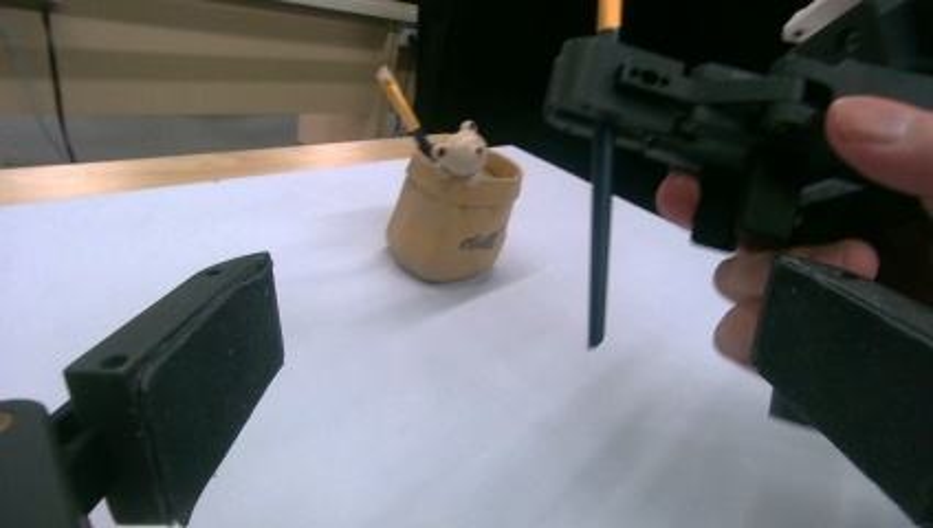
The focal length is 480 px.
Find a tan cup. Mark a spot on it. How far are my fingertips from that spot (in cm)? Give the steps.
Where the fingertips would meet: pixel (508, 272), depth ≈ 11.2 cm
Tan cup: pixel (447, 223), depth ≈ 30.3 cm
Forward = object depth - fingertip depth = 30.3 - 11.2 = 19.1 cm
Right of the fingertips ≈ -2.2 cm
Down from the fingertips ≈ -2.8 cm
Distance = sqrt(forward^2 + right^2 + down^2) = sqrt(19.1^2 + (-2.2)^2 + (-2.8)^2) = 19.4 cm
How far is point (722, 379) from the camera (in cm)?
31.0
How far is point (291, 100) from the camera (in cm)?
164.0
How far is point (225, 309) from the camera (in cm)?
7.4
